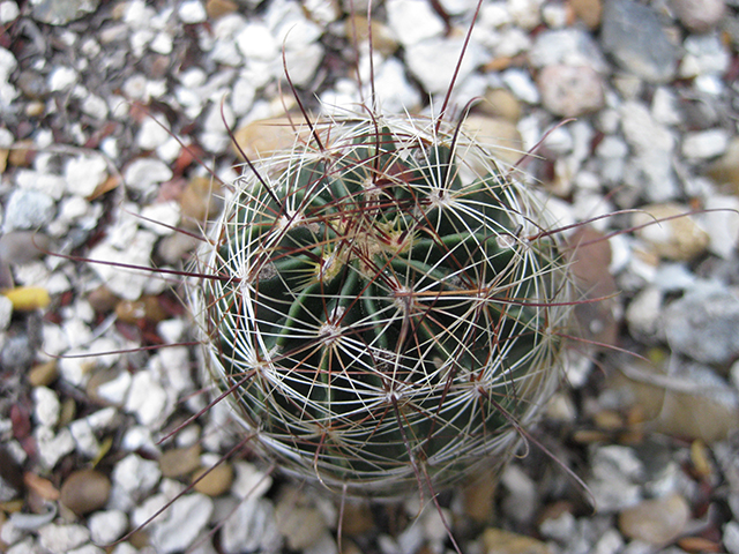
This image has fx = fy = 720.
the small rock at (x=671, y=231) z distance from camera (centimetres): 21.2
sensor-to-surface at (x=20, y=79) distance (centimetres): 21.2
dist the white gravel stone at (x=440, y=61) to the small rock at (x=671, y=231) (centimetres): 8.5
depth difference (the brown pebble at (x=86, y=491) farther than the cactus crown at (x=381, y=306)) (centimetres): 4.2
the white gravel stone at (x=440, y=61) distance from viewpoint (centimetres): 21.8
